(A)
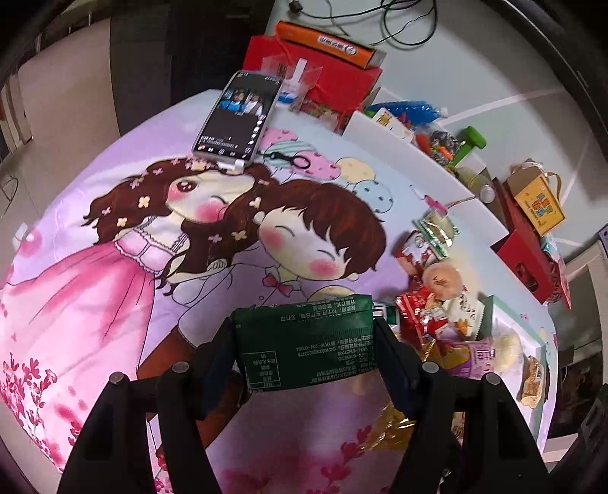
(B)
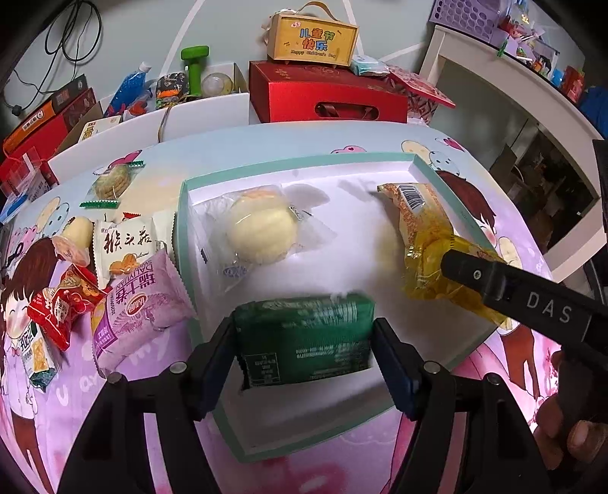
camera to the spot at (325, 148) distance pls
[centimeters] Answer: 29.1 centimeters.
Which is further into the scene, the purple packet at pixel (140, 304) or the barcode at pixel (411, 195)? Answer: The barcode.
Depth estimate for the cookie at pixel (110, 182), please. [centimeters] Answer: 19.9 centimeters.
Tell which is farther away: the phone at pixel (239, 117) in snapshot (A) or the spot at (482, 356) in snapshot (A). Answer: The phone at pixel (239, 117) in snapshot (A).
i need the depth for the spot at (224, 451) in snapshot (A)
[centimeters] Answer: 12.6 centimeters.
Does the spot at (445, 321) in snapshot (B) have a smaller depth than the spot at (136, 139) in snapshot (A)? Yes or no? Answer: Yes.
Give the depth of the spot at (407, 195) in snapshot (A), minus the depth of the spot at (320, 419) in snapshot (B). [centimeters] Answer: 19.0 centimeters.
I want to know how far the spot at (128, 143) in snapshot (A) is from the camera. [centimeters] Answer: 21.3 centimeters.
